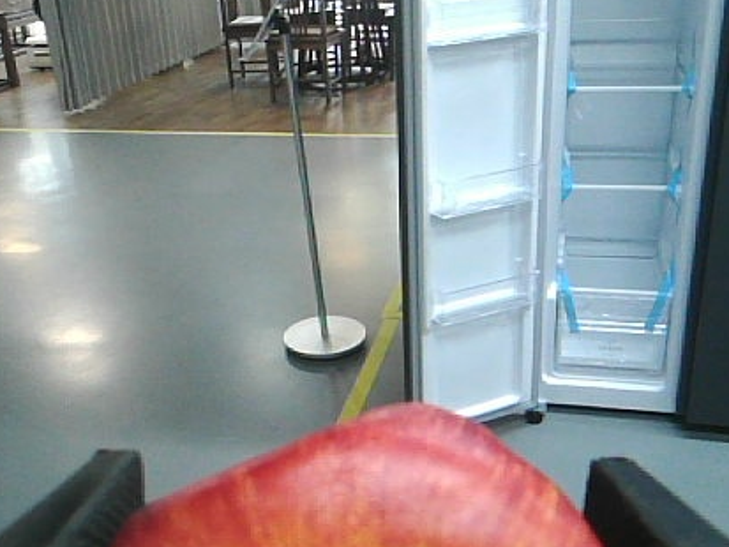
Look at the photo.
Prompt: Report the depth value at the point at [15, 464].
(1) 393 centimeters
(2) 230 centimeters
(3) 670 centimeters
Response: (2)

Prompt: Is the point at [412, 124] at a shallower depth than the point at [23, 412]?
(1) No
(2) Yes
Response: (2)

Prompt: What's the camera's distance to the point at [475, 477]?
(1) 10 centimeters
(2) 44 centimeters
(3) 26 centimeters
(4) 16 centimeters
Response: (1)

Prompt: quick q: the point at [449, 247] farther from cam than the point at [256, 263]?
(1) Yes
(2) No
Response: (2)

